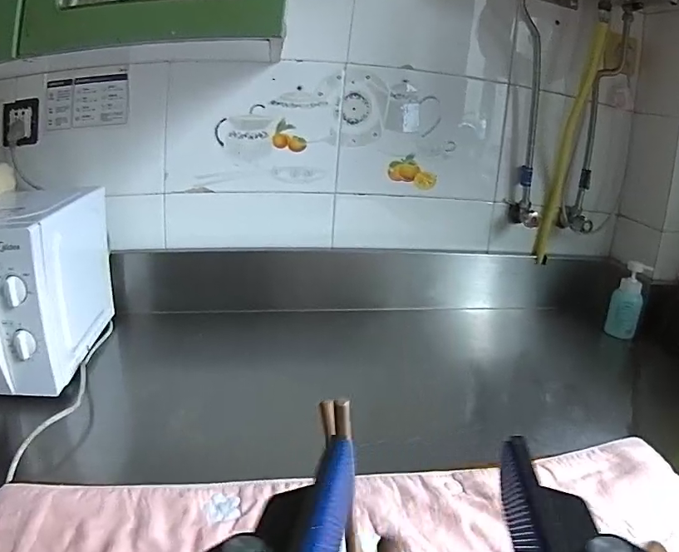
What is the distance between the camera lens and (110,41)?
21.83 inches

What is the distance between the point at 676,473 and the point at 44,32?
996 millimetres

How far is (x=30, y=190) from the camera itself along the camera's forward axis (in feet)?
2.82

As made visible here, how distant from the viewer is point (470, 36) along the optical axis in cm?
90.7

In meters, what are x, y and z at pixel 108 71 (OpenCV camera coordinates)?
(-0.444, -0.384, 0.839)

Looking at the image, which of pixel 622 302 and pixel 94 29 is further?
pixel 622 302

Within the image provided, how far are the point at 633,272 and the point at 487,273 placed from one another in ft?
1.02

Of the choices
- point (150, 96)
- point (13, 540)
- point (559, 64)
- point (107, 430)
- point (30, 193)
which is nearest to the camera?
point (13, 540)

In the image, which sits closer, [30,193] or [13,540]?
[13,540]

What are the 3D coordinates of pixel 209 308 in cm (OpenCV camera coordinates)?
(-25.7, 6.1, 98.9)

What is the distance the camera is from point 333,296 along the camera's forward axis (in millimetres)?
1015

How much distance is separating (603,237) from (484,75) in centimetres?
46.8

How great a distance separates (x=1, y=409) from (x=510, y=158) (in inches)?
40.24

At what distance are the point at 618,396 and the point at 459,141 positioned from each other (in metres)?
0.57

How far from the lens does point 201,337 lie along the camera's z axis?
87.5 centimetres

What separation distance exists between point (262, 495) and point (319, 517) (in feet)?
1.43

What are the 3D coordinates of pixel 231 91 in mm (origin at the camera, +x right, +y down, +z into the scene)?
(-207, -339, 891)

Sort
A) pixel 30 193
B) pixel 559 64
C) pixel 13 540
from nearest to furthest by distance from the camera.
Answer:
pixel 13 540, pixel 30 193, pixel 559 64

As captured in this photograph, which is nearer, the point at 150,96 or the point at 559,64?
the point at 150,96

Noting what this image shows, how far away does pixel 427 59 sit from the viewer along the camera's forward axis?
0.92m

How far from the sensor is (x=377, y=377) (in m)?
0.77

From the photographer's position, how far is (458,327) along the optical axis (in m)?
0.96

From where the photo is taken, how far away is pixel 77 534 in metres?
0.40
